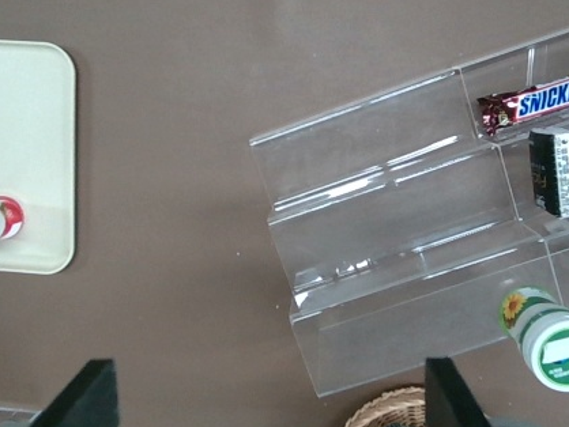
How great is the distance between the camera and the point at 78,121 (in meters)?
0.603

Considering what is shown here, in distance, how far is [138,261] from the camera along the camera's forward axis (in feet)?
2.068

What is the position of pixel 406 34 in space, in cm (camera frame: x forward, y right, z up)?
(55.1, 12.8, 18.8)

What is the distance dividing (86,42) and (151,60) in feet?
0.239

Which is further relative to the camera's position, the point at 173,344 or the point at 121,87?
the point at 173,344

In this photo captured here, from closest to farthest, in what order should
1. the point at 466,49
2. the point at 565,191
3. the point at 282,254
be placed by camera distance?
the point at 565,191
the point at 466,49
the point at 282,254

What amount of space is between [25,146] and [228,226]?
242 mm

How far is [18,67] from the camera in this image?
0.597 m

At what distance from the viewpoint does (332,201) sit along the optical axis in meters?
0.586

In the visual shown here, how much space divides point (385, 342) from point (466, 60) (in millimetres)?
301

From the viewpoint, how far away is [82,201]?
2.037 ft

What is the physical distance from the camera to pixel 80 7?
0.578m

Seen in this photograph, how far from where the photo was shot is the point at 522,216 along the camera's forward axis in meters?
0.570

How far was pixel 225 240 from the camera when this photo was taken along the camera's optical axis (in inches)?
24.20

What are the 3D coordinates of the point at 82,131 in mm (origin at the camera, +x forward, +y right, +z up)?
(605, -223, 92)

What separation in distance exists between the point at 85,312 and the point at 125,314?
0.048 meters

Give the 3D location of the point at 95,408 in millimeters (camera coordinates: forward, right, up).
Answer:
(134, -44, -46)

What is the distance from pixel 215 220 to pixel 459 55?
0.319 m

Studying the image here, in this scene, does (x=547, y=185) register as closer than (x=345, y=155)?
Yes

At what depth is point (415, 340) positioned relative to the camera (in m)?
0.524

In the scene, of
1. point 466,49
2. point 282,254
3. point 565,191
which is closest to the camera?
point 565,191

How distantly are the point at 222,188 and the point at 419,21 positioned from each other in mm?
278

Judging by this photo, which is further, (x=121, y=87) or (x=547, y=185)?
(x=121, y=87)
